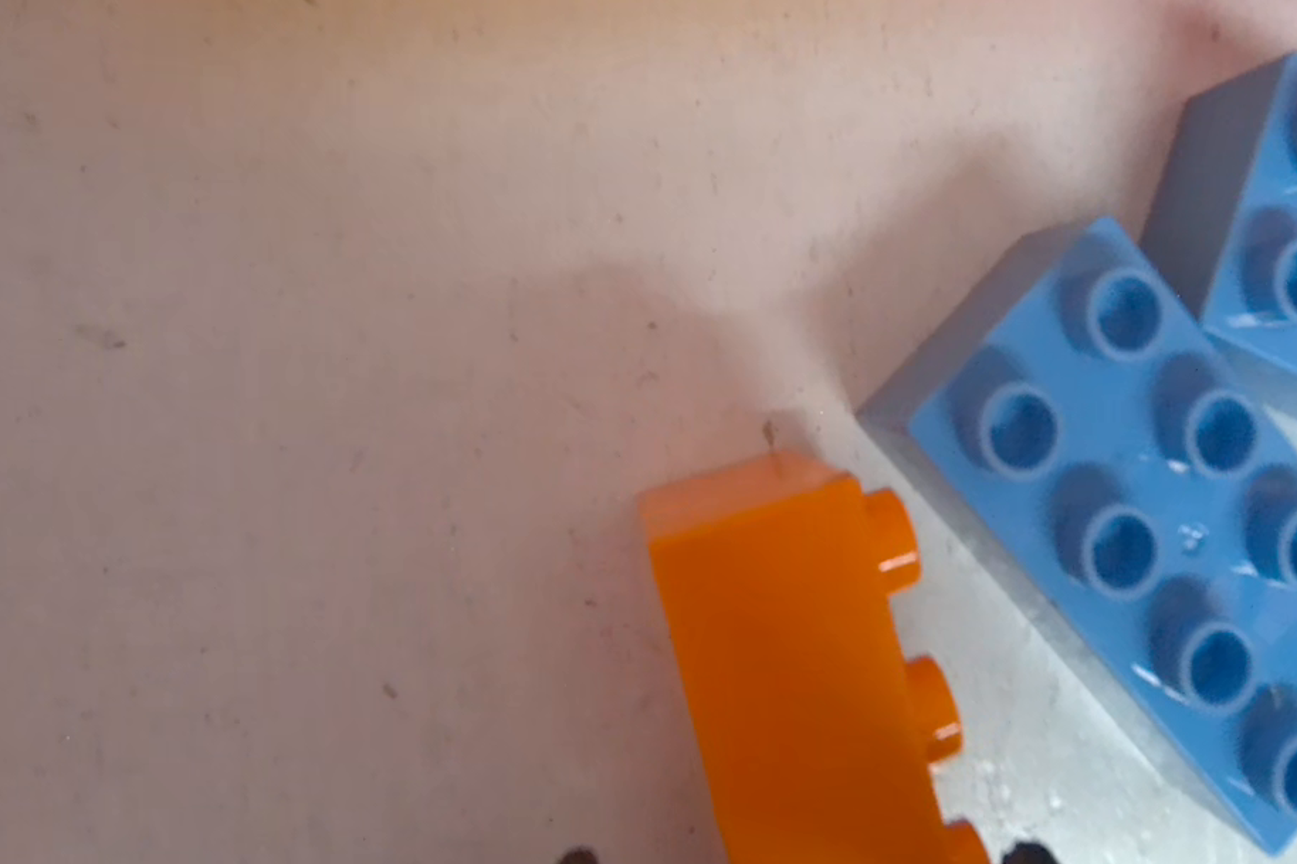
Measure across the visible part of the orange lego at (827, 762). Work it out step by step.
Actual size ≈ 2.4 cm
Endpoints: (711, 792), (959, 730)
Size in the image = √((959 - 711)² + (792 - 730)²) = 256 px
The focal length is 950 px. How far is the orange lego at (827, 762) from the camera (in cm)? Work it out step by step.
Distance from the camera = focal length · actual size / size in the image = 950 · 2.4 / 256 = 8.9 cm
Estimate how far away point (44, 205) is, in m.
0.099
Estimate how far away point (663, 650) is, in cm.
11.2
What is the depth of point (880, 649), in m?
0.090
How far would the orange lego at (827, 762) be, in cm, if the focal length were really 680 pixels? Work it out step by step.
Distance from the camera = focal length · actual size / size in the image = 680 · 2.4 / 256 = 6.4 cm
